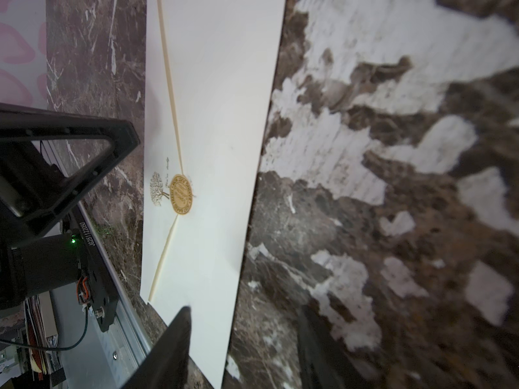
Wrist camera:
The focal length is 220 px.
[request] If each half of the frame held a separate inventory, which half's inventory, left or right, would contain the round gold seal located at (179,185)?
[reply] Left
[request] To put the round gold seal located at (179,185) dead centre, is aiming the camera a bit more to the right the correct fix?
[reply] No
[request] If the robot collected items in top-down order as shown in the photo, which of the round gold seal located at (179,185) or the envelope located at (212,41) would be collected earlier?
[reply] The envelope
